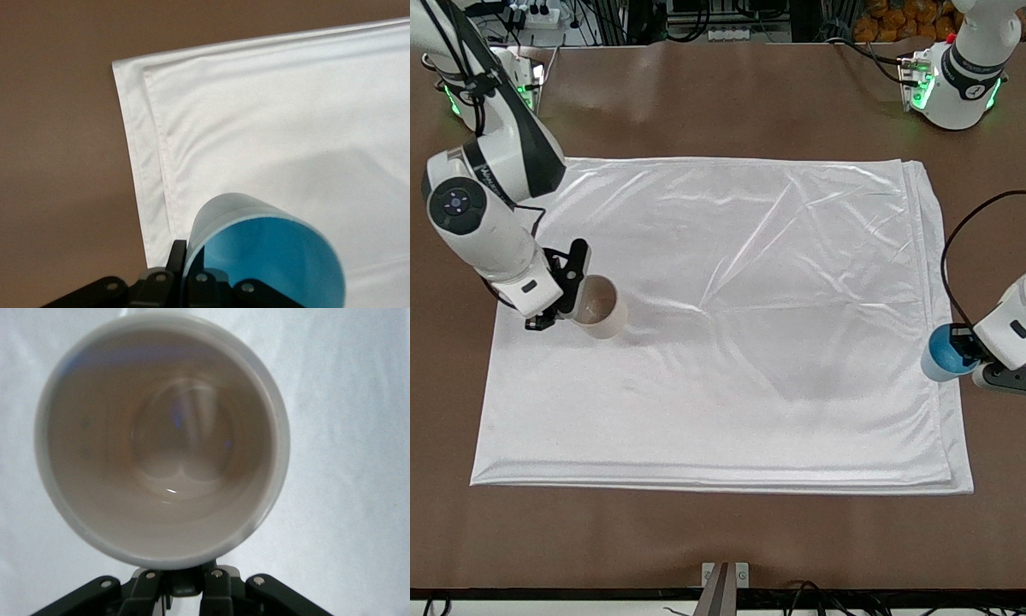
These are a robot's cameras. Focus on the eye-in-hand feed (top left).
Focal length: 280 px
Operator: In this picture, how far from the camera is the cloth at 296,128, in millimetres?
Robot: 402 mm.
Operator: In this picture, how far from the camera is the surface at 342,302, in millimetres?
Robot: 127 mm.
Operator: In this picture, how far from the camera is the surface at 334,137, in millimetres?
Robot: 405 mm.
